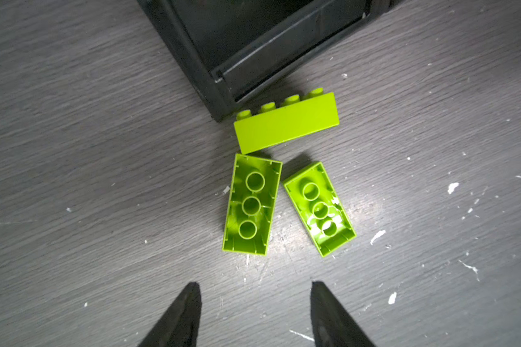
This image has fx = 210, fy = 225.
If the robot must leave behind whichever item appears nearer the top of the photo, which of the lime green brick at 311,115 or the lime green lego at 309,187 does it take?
the lime green lego
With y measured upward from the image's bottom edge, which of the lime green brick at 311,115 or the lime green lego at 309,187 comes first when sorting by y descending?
the lime green brick
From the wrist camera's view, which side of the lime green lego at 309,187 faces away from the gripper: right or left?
right
